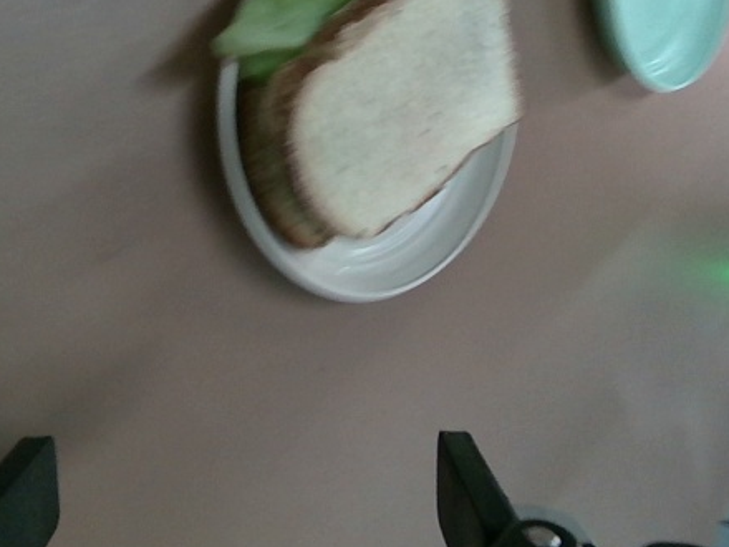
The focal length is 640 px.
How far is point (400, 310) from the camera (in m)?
0.395
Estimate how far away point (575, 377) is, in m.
0.530
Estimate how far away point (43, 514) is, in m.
0.142
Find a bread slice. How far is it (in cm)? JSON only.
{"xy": [403, 87], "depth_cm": 29.4}
